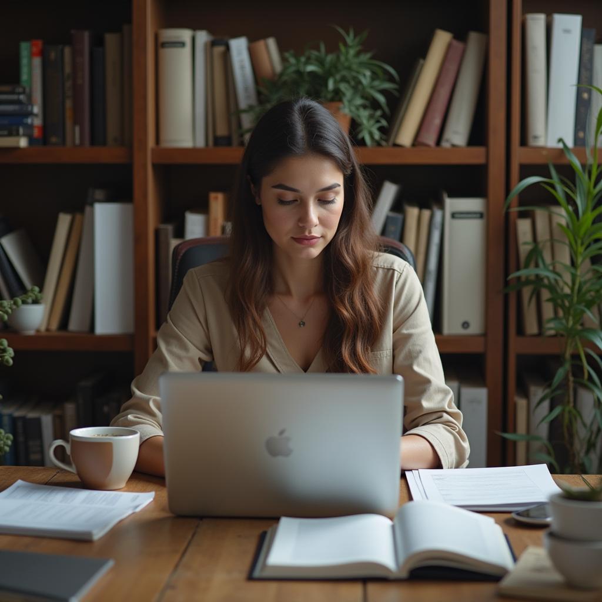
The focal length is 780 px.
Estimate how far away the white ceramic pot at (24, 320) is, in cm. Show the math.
Edges: (8, 318), (43, 318)
Actual size ≈ 10.7 cm
Apparent size = 43 - 8 = 35 px
Distance from the camera = focal length * actual size / apparent size = 780 * 10.7 / 35 = 238.5 cm
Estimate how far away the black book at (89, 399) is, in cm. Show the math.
Edges: (91, 375), (89, 426)
Actual size ≈ 16.0 cm
Apparent size = sqrt((91 - 89)^2 + (426 - 375)^2) = 51 px
Distance from the camera = focal length * actual size / apparent size = 780 * 16.0 / 51 = 244.7 cm
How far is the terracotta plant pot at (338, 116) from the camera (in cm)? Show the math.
Edges: (325, 102), (348, 132)
Actual size ≈ 10.3 cm
Apparent size = sqrt((348 - 325)^2 + (132 - 102)^2) = 38 px
Distance from the camera = focal length * actual size / apparent size = 780 * 10.3 / 38 = 211.4 cm
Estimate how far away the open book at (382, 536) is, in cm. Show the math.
Edges: (262, 546), (508, 543)
Actual size ≈ 28.3 cm
Apparent size = sqrt((508 - 262)^2 + (546 - 543)^2) = 246 px
Distance from the camera = focal length * actual size / apparent size = 780 * 28.3 / 246 = 89.7 cm
